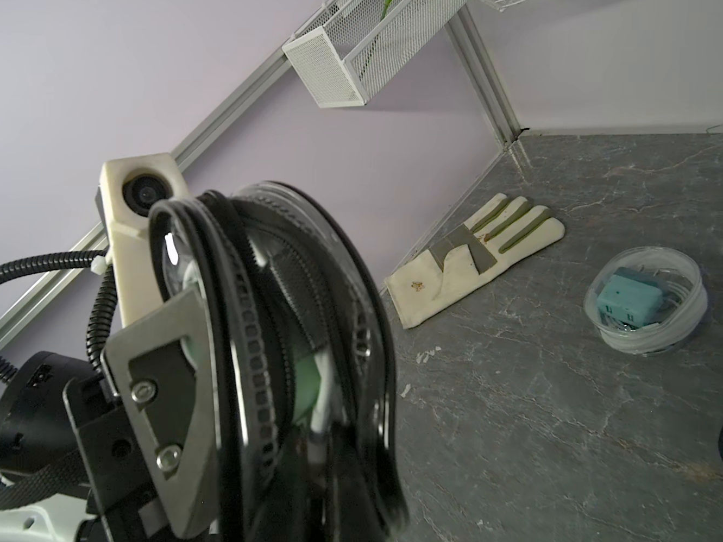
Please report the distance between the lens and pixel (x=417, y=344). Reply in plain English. The camera is separated from pixel (x=417, y=344) by 55.4 centimeters.
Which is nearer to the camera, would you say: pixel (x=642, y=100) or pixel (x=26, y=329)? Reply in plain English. Of pixel (x=642, y=100) and pixel (x=26, y=329), the one in front from the camera's view is pixel (x=26, y=329).
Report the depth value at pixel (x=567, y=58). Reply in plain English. The depth at pixel (x=567, y=58) is 57.1 centimeters.
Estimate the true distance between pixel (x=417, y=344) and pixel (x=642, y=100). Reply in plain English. distance from pixel (x=417, y=344) to pixel (x=642, y=100) is roughly 44.0 centimeters
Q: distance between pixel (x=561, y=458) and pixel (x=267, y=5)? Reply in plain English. Pixel (x=561, y=458) and pixel (x=267, y=5) are 63.7 centimeters apart.
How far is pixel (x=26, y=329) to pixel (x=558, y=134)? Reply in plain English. The distance of pixel (x=26, y=329) from pixel (x=558, y=134) is about 88.4 centimeters.
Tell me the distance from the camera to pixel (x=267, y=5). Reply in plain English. The distance from the camera to pixel (x=267, y=5) is 51.1 centimeters.
